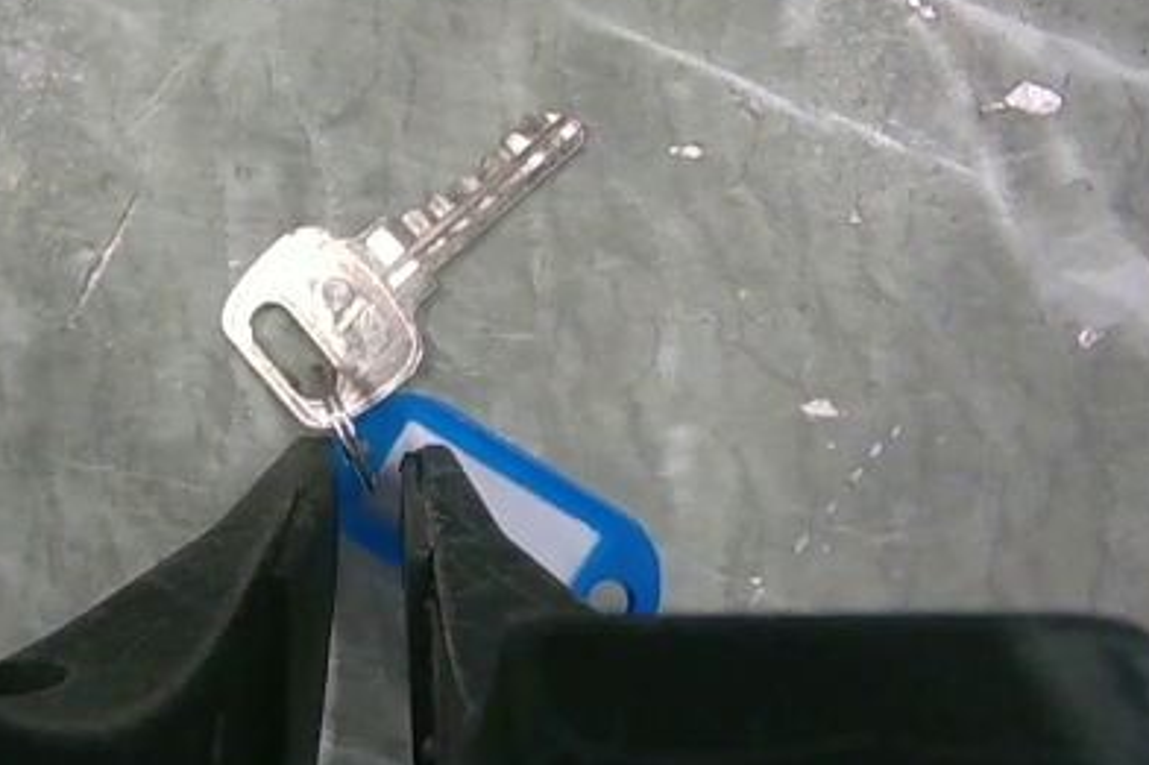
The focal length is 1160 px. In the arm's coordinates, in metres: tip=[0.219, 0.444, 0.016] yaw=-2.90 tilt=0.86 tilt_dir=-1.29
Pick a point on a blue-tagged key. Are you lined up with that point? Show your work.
Blue-tagged key: pixel (388, 279)
Going straight down, the gripper lands at: (392, 449)
Gap right in the picture ~ -0.002 m
Gap up in the picture ~ 0.022 m
Picture right, in the arm's axes = (cos(yaw), sin(yaw)) = (cos(-2.90), sin(-2.90)) = (-0.971, -0.239)
Picture up, in the arm's axes = (-sin(yaw), cos(yaw)) = (0.239, -0.971)
Move = gap right * picture right + gap up * picture up = -0.002 * (-0.971, -0.239) + 0.022 * (0.239, -0.971) = (0.007, -0.021) m
Goal = tip + move = (0.219, 0.444) + (0.007, -0.021) = (0.226, 0.423) m
Distance to move = sqrt(0.007**2 + (-0.021)**2) = 0.022 m
Lined up (within 0.02 m)? 0.022 >= 0.02, so no
